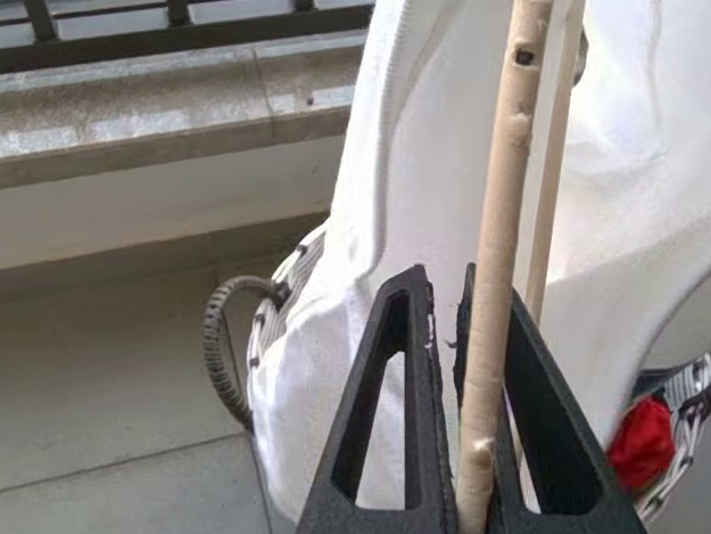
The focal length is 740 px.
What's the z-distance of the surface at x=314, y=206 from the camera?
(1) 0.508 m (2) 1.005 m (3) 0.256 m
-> 2
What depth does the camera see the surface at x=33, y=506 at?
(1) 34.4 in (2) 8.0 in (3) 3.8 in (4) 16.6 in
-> 1
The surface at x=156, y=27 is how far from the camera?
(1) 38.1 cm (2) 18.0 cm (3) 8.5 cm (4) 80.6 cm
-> 4
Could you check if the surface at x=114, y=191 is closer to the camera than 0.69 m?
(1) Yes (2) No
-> 2
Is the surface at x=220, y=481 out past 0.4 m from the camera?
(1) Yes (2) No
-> 1
